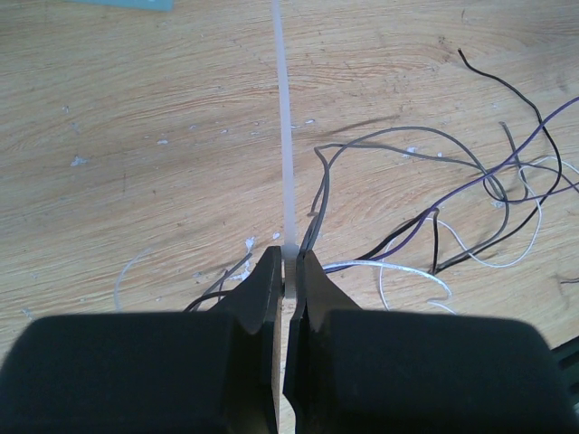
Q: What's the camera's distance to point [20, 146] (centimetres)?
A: Roughly 27.0 centimetres
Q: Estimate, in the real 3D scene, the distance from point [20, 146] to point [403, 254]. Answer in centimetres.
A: Roughly 33.9 centimetres
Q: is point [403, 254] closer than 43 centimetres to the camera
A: Yes
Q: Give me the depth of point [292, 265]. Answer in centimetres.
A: Roughly 12.0 centimetres
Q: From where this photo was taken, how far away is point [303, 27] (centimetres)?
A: Roughly 33.4 centimetres
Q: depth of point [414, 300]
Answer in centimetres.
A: Roughly 34.2 centimetres
